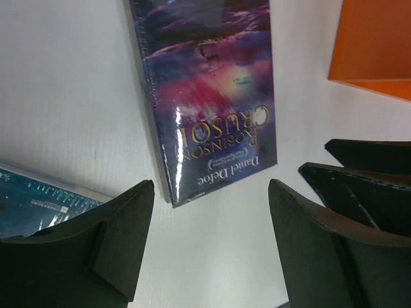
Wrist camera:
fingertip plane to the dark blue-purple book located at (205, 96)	12 cm.
